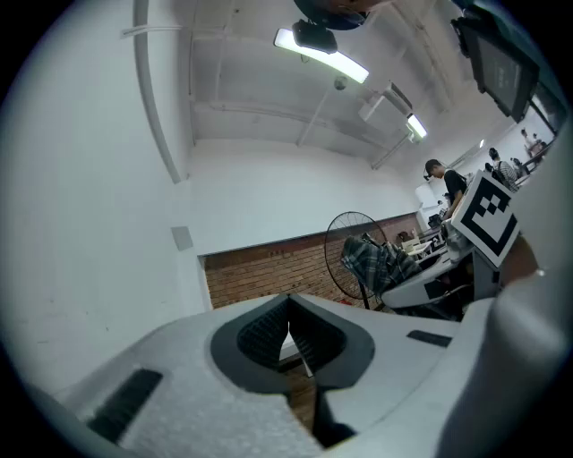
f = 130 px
Looking at this photo, what's the depth of pixel column 295, row 177, in meters? 1.88 m
If you measured straight from pixel column 201, row 114 to pixel column 305, row 156 with a ruler, what would you get, in meters? 1.73 m
I want to know how far pixel column 295, row 177 is from pixel column 282, row 135. (in meters) 0.89 m
distance from camera to pixel column 201, row 114, in meters? 1.30 m
Is the gap between the camera and pixel column 282, row 135 smaller than 0.9 m? True or false? False
Distance of pixel column 232, row 255 from the lens, in meters? 1.37 m
If I'm looking through this camera, how far away is pixel column 305, row 156, in meters? 2.19 m
What is the distance between the camera and pixel column 280, row 128, in meters? 1.90 m
